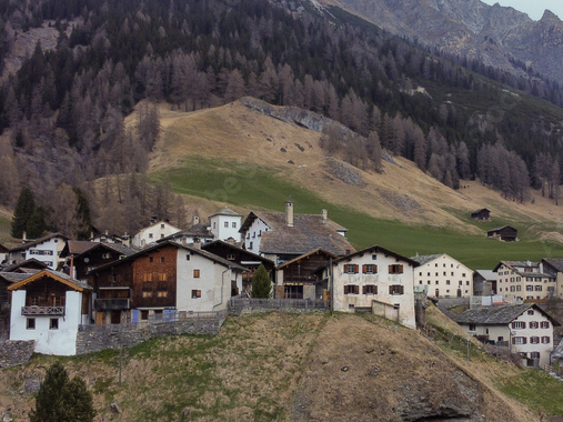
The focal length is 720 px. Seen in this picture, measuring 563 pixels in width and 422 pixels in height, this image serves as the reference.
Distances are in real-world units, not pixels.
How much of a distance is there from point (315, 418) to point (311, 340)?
7973 millimetres

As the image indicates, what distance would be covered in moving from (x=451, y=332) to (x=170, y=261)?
3033 centimetres

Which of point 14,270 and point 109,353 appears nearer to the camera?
point 109,353

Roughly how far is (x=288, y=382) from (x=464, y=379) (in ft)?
49.1

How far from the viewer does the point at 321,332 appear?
60.4 metres

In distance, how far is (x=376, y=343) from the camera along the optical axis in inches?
2329

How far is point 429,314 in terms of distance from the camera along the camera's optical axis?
78.5 metres

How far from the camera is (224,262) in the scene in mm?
69602

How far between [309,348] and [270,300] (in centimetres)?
701

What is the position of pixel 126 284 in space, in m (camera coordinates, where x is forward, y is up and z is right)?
(68.58, -6.96, -14.33)

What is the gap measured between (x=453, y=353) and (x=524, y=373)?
895 centimetres

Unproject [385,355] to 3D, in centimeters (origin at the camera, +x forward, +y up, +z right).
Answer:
(5824, -1186, 854)

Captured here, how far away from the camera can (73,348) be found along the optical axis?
5996 cm

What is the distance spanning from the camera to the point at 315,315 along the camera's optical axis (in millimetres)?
63583

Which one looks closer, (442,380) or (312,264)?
(442,380)

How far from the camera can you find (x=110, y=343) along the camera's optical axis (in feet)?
198

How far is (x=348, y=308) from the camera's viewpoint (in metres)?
67.0

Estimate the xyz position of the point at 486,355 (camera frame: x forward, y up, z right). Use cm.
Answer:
(7258, -1493, 2109)

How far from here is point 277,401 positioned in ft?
178

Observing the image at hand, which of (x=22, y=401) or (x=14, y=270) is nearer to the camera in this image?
(x=22, y=401)

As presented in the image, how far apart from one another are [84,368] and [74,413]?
40.9 feet
